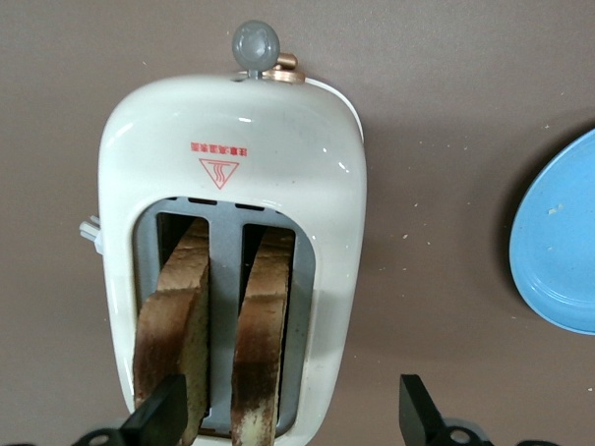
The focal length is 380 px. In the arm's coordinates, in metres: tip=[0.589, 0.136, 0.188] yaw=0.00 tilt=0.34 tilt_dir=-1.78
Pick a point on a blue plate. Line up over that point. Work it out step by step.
Blue plate: at (568, 245)
Spot straight below the gripper: (302, 332)
Error right in the image ≈ 0.216 m
Error up in the image ≈ -0.020 m (measured parallel to the ground, though from here the point appears above the landing spot)
Image right, in the arm's axes = (cos(yaw), sin(yaw)) = (cos(0.00), sin(0.00)) = (1.000, 0.000)
Image up, in the arm's axes = (-sin(yaw), cos(yaw)) = (0.000, 1.000)
Move = error right * image right + error up * image up = 0.216 * (1.000, 0.000) + (-0.020) * (0.000, 1.000) = (0.216, -0.020) m
New position = tip + move = (0.589, 0.136) + (0.216, -0.020) = (0.805, 0.116) m
Length of the move = sqrt(0.216^2 + (-0.020)^2) = 0.217 m
Lined up before the move (within 0.02 m)? 0.217 >= 0.02, so no
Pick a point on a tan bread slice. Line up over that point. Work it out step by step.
Tan bread slice: at (263, 309)
Spot straight below the gripper: (302, 332)
Error right in the image ≈ -0.013 m
Error up in the image ≈ 0.031 m
Image right, in the arm's axes = (cos(yaw), sin(yaw)) = (cos(0.00), sin(0.00)) = (1.000, 0.000)
Image up, in the arm's axes = (-sin(yaw), cos(yaw)) = (0.000, 1.000)
Move = error right * image right + error up * image up = -0.013 * (1.000, 0.000) + 0.031 * (0.000, 1.000) = (-0.013, 0.031) m
New position = tip + move = (0.589, 0.136) + (-0.013, 0.031) = (0.576, 0.167) m
Length of the move = sqrt((-0.013)^2 + 0.031^2) = 0.034 m
Lined up before the move (within 0.02 m)? 0.034 >= 0.02, so no
